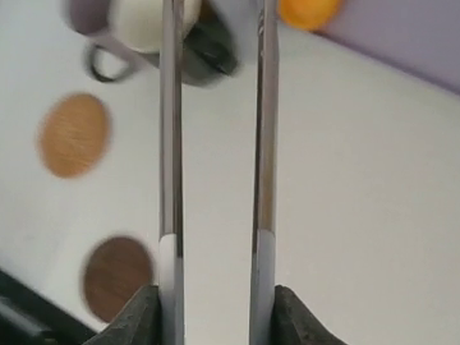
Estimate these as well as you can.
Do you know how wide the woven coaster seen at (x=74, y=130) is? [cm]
10.1 centimetres

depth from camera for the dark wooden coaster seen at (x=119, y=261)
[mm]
578 millimetres

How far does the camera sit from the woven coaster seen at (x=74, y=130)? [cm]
63.3 centimetres

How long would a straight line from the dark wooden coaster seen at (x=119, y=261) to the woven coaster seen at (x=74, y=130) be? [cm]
16.9 centimetres

